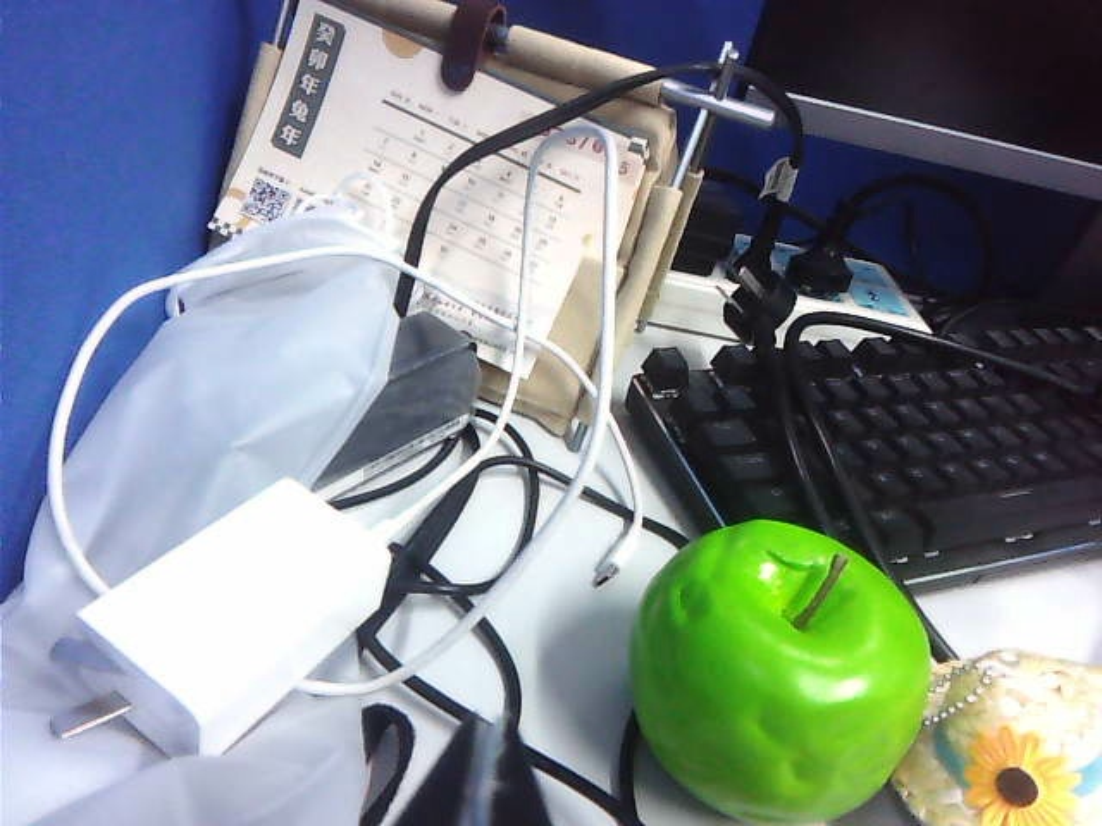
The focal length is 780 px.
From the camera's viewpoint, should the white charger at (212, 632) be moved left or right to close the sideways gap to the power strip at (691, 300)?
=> right
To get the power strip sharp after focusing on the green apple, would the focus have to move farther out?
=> yes
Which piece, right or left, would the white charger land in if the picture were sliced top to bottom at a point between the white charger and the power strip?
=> left
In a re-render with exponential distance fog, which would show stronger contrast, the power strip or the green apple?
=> the green apple
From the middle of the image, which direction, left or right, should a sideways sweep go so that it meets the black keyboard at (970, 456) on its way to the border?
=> right
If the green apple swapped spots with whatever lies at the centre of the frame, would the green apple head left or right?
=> left
